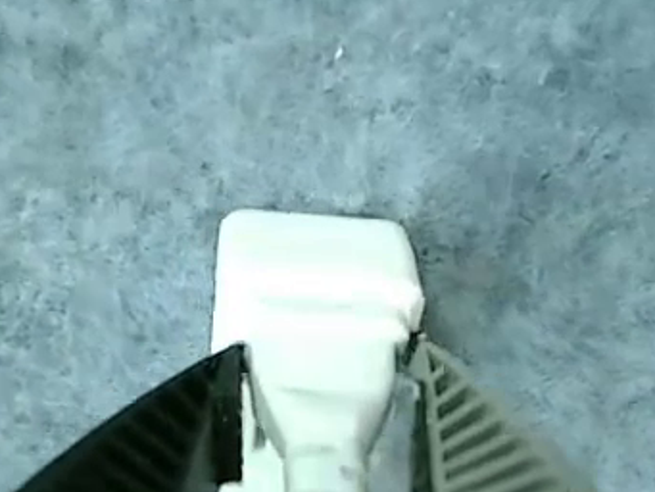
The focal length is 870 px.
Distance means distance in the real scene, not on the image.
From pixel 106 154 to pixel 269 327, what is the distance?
0.113ft

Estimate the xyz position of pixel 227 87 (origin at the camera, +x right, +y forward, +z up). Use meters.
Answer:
(-0.014, 0.120, 0.022)

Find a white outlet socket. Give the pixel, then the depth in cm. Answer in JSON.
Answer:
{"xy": [314, 250], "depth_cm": 12.7}

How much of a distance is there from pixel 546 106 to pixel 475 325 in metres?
0.042

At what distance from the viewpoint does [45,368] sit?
0.484 ft

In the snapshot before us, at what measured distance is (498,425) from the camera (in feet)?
0.354

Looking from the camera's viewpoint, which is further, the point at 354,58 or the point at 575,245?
the point at 575,245

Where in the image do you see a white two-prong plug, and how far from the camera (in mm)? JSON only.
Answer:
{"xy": [325, 414], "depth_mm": 117}

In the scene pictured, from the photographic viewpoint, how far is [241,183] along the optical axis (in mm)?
129

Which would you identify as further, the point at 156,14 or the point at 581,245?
the point at 581,245

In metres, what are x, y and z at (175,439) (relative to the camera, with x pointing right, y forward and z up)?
(-0.019, 0.109, -0.024)

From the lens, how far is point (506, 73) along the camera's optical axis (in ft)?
0.400

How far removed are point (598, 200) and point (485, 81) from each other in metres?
0.030

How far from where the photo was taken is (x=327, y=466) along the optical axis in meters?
0.111

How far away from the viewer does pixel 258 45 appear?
116 millimetres

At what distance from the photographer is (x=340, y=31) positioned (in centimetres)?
11.6

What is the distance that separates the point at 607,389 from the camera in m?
0.163
